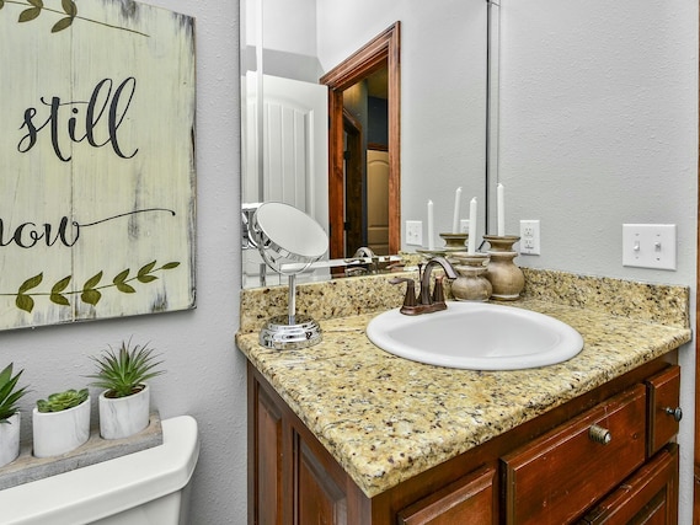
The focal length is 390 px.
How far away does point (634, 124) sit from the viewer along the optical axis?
3.27ft

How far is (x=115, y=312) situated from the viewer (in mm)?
777

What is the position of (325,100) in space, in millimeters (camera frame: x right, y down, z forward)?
(-66, -443, 1080)

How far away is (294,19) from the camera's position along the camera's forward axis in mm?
998

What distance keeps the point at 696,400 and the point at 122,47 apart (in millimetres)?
1445

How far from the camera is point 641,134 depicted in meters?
0.98

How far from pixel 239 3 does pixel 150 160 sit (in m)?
0.42

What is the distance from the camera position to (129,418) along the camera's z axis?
0.71 meters

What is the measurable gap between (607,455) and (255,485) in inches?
28.9

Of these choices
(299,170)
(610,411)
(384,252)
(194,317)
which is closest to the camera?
(610,411)

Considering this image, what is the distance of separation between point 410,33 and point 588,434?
124 centimetres

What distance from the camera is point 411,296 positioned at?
39.9 inches

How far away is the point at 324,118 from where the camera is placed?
1.08 m

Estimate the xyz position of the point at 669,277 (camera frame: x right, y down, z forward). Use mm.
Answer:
(788, 36, 943)

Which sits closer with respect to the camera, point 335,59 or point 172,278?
point 172,278

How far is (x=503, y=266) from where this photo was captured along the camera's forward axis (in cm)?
124

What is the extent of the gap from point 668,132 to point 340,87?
84cm

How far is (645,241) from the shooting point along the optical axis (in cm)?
98

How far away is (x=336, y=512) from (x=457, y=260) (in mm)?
873

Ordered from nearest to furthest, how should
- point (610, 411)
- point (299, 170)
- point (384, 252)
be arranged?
point (610, 411)
point (299, 170)
point (384, 252)

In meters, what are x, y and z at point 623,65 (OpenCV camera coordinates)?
(0.72, -0.52, 1.01)

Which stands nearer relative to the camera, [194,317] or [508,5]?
[194,317]

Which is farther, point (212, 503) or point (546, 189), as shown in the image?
point (546, 189)
